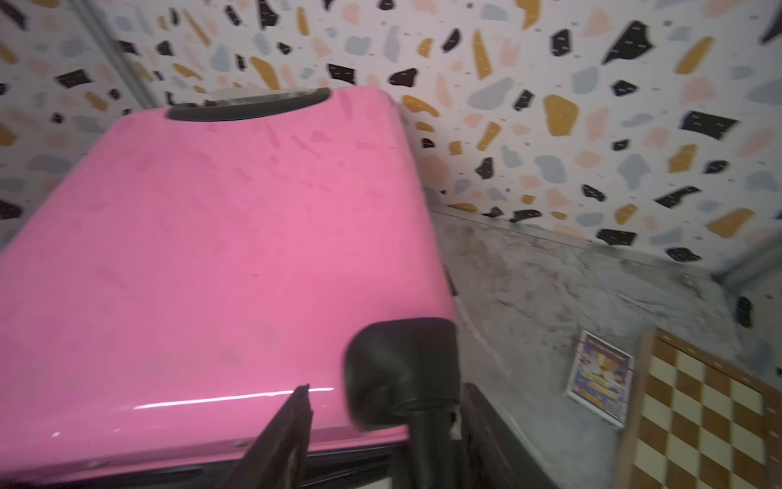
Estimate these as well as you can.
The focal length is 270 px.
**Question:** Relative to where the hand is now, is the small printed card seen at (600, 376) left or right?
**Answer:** Right

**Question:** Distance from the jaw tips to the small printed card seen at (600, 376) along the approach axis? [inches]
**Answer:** ~6.7 inches

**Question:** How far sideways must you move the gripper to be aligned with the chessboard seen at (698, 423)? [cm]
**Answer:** Right by 33.5 centimeters

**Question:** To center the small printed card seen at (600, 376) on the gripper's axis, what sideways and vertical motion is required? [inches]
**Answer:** Right by 10.3 inches, then down by 7.8 inches

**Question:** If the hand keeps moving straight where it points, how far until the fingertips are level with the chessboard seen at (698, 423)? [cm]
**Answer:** ~12.3 centimeters

